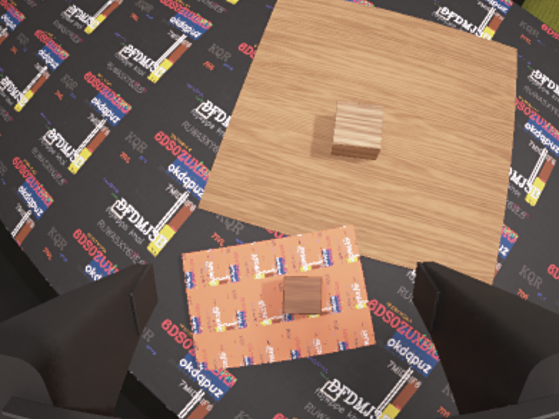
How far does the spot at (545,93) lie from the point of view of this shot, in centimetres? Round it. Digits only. 51
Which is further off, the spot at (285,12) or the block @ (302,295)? spot at (285,12)
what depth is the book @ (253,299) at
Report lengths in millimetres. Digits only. 464
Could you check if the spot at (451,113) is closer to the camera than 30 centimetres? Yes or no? No
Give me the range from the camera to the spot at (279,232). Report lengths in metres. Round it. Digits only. 0.49
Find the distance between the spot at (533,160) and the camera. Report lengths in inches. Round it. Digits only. 19
